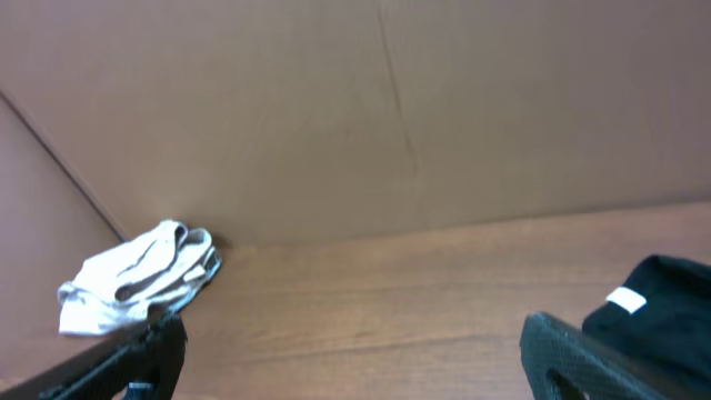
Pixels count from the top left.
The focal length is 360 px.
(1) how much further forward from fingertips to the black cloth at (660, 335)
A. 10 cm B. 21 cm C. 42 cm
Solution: B. 21 cm
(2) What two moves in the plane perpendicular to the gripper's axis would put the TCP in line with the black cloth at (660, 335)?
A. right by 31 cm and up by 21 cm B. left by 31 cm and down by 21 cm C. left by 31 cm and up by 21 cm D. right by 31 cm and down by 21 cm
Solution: D. right by 31 cm and down by 21 cm
